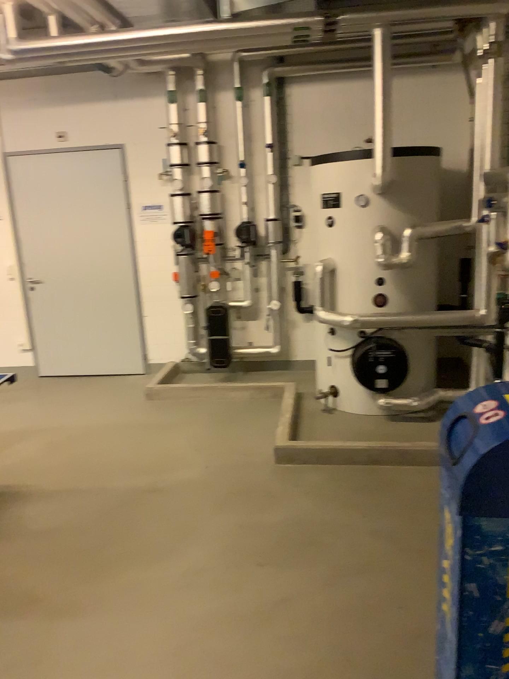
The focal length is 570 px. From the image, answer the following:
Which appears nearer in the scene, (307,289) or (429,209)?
(429,209)

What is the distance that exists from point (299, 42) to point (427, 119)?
113cm

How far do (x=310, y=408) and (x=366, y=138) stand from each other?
2.04 metres

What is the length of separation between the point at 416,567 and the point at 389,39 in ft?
10.4

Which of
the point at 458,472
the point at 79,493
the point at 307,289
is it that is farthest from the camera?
the point at 307,289

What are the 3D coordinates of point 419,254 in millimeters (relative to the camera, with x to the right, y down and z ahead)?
(1153, -539, 3936)

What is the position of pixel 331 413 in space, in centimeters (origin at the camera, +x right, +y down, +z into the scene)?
(60, 63, 436)

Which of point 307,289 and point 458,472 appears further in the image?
point 307,289

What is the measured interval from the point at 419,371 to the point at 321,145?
1833mm

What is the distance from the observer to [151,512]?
313 cm

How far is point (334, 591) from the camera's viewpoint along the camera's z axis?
7.95 ft

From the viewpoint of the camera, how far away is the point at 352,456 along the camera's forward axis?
356 cm

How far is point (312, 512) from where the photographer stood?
305cm

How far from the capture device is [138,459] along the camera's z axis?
12.5ft

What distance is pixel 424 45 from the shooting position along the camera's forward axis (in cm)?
373

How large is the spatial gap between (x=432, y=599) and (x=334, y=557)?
48cm

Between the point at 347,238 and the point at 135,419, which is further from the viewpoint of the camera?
the point at 135,419

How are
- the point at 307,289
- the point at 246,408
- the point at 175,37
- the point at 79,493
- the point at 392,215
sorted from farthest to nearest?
the point at 246,408 → the point at 307,289 → the point at 392,215 → the point at 175,37 → the point at 79,493

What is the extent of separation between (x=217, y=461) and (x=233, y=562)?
1.10 meters

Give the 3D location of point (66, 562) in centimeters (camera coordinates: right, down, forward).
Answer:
(-90, 111, 273)

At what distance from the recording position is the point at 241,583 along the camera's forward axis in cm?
251

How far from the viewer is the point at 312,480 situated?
3.40m

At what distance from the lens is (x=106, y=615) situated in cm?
236
